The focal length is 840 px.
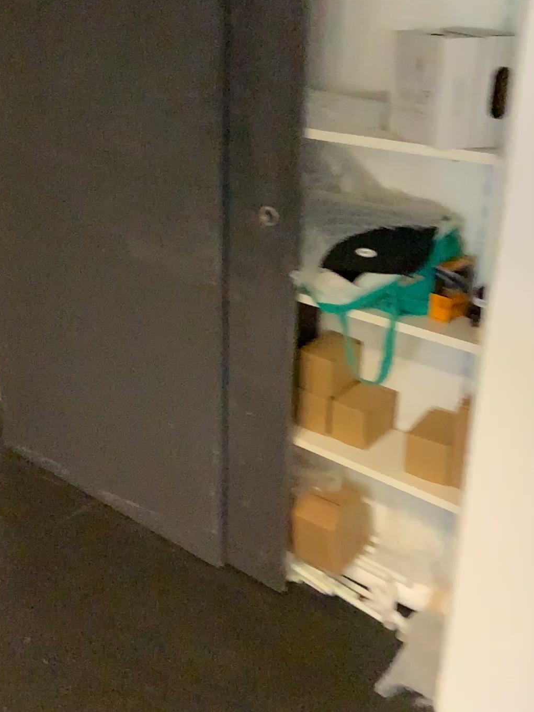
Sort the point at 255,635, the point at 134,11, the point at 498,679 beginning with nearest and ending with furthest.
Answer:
the point at 498,679 < the point at 134,11 < the point at 255,635

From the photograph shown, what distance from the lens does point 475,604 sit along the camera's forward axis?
1789 mm

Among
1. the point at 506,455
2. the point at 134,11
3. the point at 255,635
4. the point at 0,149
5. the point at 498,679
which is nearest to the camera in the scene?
the point at 506,455

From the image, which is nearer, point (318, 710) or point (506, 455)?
point (506, 455)

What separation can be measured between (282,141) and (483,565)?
1005mm

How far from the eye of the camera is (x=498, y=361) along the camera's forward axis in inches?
61.8

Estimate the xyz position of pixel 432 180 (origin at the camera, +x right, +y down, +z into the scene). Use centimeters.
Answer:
(39, -41, 193)

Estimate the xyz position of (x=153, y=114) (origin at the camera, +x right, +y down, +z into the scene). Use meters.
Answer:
(-0.28, -0.59, 2.01)

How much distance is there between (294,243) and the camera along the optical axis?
1971mm

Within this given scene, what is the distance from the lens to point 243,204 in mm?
1952

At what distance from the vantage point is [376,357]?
6.71 ft

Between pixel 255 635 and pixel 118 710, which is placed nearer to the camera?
pixel 118 710

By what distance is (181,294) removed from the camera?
215 centimetres

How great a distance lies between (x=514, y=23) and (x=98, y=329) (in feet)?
4.54

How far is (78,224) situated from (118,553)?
0.96 meters

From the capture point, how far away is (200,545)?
2.44m

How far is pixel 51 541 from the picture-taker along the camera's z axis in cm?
251

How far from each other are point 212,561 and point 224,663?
0.37 m

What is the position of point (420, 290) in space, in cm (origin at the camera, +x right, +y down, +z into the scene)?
(34, -15, 186)

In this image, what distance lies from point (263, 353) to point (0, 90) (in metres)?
1.12

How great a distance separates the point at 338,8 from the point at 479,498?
116cm

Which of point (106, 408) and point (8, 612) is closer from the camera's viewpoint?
point (8, 612)

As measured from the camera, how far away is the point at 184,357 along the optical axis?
7.28 ft
